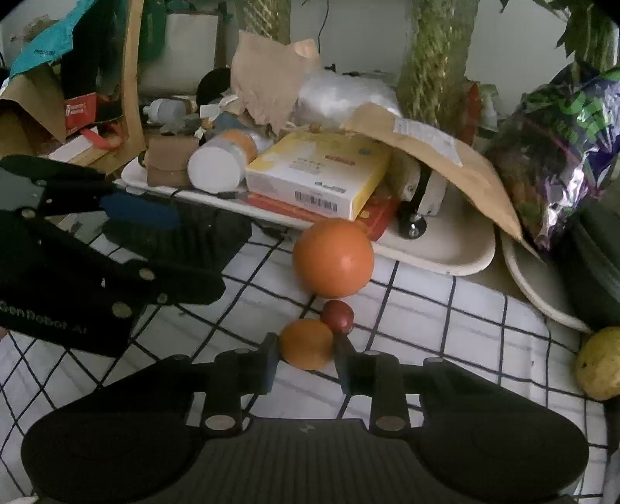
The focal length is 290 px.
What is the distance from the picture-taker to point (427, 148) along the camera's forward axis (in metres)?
0.18

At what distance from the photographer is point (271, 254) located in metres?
0.22

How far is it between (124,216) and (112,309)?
0.356 feet

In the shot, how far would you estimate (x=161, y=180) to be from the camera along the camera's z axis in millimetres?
262

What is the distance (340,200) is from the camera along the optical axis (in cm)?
22.3

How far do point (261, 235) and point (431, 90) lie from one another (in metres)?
0.24

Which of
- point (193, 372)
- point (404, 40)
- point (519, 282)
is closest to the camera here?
point (193, 372)

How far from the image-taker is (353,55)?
660mm

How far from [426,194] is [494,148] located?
4.18 inches

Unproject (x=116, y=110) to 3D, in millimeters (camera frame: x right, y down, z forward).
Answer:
(-493, -413, 547)

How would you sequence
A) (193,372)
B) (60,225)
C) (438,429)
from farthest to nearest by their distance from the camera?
1. (60,225)
2. (193,372)
3. (438,429)

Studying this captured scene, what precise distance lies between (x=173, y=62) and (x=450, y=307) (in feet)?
2.89

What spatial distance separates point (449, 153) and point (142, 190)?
30.4 centimetres

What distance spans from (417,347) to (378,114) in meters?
0.19

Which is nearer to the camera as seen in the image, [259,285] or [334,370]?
[334,370]

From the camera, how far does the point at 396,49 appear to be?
0.59 meters

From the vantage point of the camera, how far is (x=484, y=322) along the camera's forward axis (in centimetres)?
17.7

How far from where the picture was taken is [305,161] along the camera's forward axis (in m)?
0.25

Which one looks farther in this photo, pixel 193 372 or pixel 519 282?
pixel 519 282

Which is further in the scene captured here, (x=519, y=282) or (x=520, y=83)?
(x=520, y=83)

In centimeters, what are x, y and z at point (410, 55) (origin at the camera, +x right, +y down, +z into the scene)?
(11.5, -23.6, 24.0)

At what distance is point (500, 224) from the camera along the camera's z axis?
17.6 cm

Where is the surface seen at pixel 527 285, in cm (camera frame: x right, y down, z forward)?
(17.3, 1.2, 18.0)
